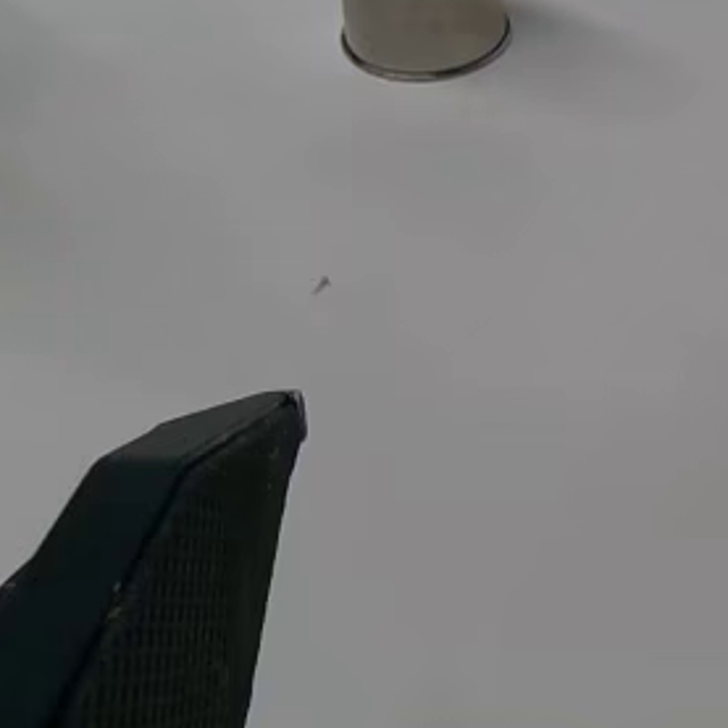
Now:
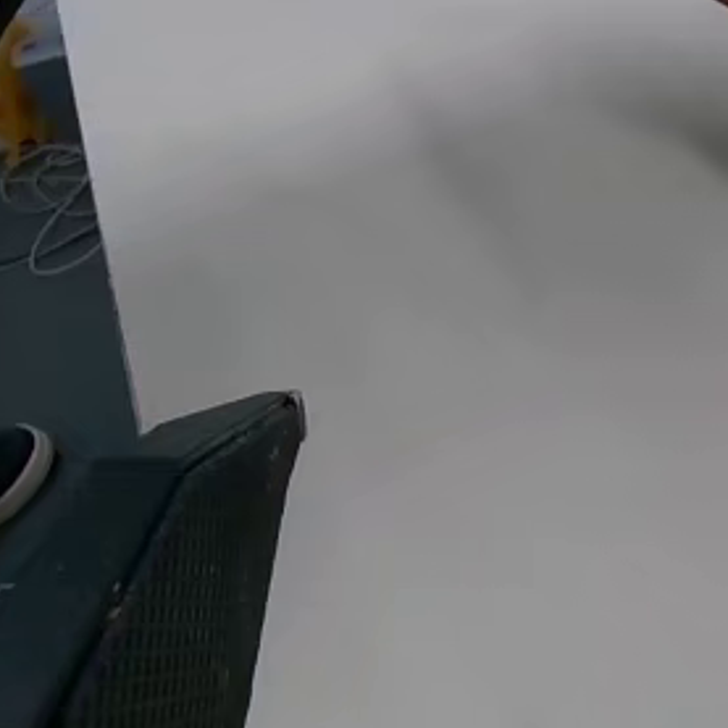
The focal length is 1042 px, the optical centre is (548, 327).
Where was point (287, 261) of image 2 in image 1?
out of view
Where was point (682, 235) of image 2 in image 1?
[119, 104]
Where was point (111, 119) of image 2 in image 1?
out of view
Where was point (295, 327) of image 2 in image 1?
out of view
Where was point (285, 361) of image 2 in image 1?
out of view
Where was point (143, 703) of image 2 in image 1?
on the gripper
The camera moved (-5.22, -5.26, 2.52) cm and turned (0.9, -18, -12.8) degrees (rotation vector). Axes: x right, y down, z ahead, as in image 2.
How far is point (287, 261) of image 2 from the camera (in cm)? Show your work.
Match in image 1: out of view, so can't triangulate
Depth by eye ≈ 33.7 cm
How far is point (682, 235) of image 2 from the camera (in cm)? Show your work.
Match in image 1: (119, 104)
Lens distortion: small
With the camera's turn undone = (119, 104) rotated by (-0.9, 18, 12.8) degrees = (519, 87)
Shift in x = 519 − 682 = -163 px
Pixels from centre = 519 − 548 = -29 px
Depth = (focal length × move right − pixels from centre × move ahead) / shift = (1042 × (-5.22) − (-29) × 2.52) / (-163) = (-5439.24 − (-73.08)) / (-163) = -5366.16 / (-163) = 32.9 cm
